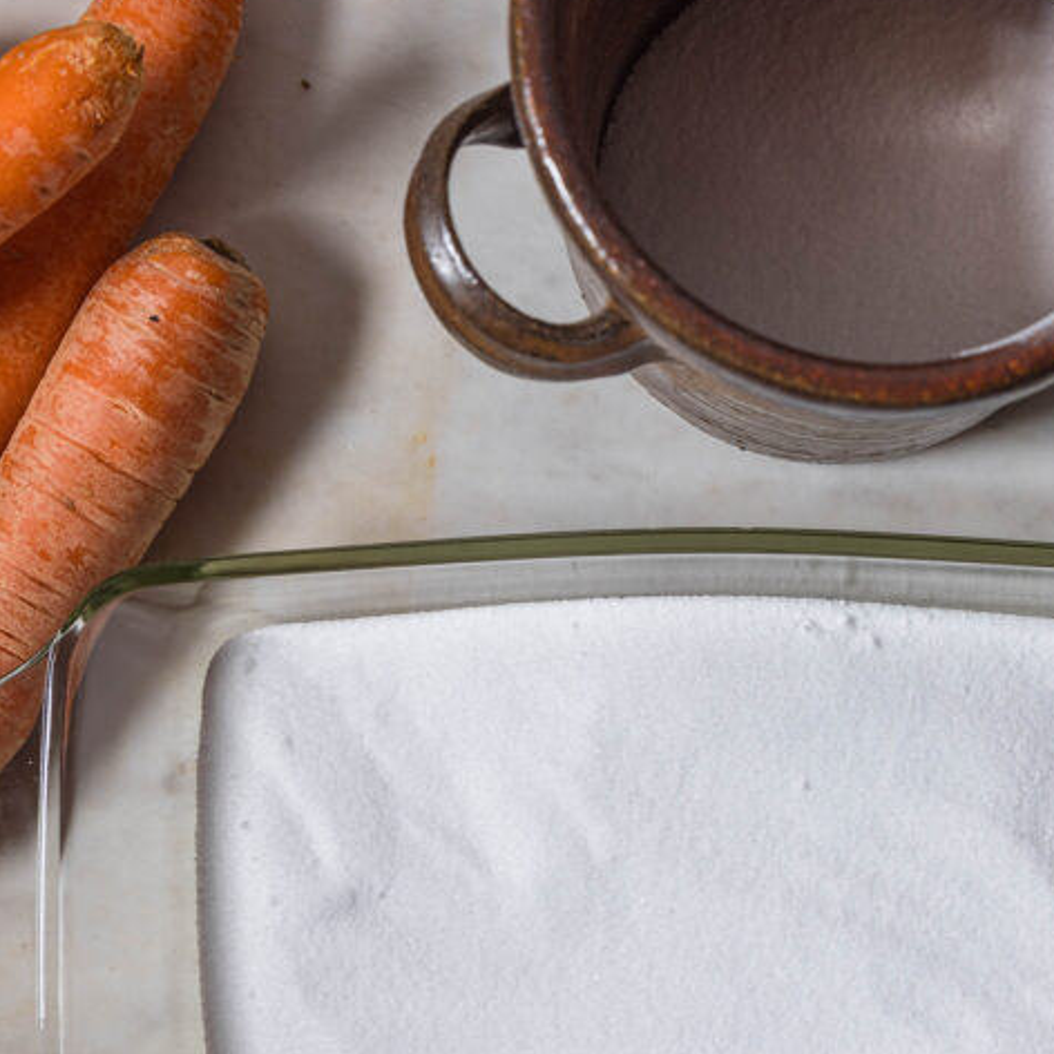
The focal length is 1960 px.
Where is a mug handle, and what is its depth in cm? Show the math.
Location: (474, 293)
Opposite edges: (425, 141), (570, 380)
Span in pixels = √((570 − 425)² + (380 − 141)²) = 280 px
Real span ≈ 4.5 cm
Distance = focal length × real span / span in pixels = 1960 × 4.5 / 280 = 31.5 cm
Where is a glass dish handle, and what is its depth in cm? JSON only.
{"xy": [12, 965], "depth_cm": 38.4}
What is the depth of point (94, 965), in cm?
38.1
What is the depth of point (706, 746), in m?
0.38
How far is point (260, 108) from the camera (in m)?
0.42
